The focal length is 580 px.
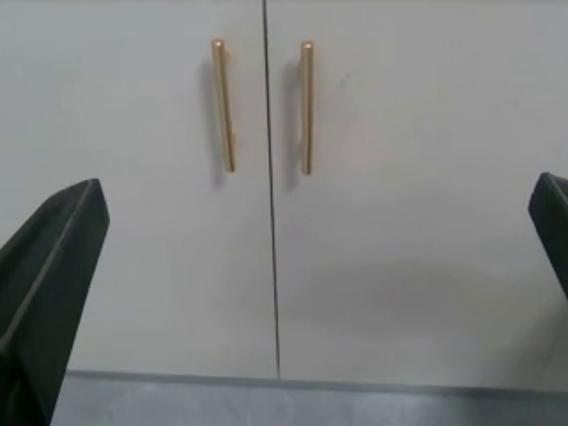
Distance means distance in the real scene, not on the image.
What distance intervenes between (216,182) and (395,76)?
23.4cm

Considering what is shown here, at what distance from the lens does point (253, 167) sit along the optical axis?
652 millimetres

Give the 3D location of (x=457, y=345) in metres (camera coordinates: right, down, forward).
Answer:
(0.258, 0.198, 0.866)

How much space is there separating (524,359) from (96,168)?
67.9cm

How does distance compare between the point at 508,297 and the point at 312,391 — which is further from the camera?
the point at 312,391

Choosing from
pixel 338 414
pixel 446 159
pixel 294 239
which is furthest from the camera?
pixel 338 414

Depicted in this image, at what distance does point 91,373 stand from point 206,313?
364mm

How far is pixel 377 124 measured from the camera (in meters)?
0.60

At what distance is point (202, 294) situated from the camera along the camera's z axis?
0.81 metres

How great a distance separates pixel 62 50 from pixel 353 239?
1.280ft

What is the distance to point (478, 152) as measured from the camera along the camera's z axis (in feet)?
2.04

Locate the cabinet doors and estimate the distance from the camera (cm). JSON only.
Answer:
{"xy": [69, 161], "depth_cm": 65.9}

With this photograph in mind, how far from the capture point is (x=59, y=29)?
1.798ft

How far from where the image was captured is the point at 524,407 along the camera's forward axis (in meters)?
1.02

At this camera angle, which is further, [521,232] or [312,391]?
[312,391]

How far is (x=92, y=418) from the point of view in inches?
39.69

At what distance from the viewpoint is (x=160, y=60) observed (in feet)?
1.85

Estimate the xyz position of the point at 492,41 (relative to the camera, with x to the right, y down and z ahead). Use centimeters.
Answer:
(19.1, -15.8, 53.5)
